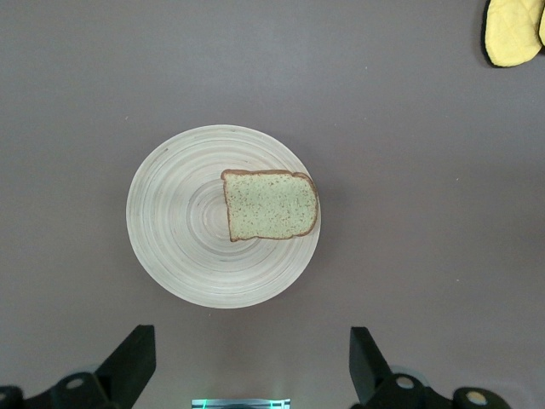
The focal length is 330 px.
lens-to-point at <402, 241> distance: 58 centimeters.
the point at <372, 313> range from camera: 62 centimeters.
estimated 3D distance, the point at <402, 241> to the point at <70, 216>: 56 centimeters.
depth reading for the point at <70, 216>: 53 centimeters.
